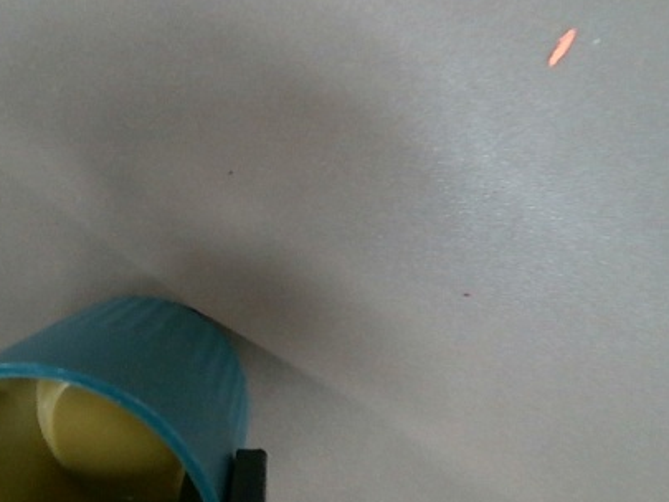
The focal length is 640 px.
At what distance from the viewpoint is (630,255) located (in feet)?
0.649

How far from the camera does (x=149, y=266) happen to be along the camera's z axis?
7.87 inches

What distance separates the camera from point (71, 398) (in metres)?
0.203

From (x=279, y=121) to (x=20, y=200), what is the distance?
87 millimetres

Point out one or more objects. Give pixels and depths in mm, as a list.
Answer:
- cup [53, 473]: 202 mm

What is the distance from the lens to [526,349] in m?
0.204

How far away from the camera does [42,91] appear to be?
0.189 meters

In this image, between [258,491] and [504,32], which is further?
[504,32]

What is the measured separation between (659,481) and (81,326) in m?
0.184

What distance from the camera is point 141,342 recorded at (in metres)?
0.157

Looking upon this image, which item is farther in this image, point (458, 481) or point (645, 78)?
point (458, 481)

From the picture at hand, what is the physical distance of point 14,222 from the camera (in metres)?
0.197

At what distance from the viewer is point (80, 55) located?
18.7cm

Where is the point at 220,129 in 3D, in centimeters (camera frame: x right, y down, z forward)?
(-3.5, -3.7, 19.1)

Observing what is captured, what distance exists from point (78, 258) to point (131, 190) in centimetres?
2.9

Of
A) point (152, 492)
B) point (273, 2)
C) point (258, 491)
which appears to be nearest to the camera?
point (258, 491)

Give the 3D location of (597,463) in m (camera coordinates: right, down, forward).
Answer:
(0.083, 0.068, 0.212)

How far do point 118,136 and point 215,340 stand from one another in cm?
7.0
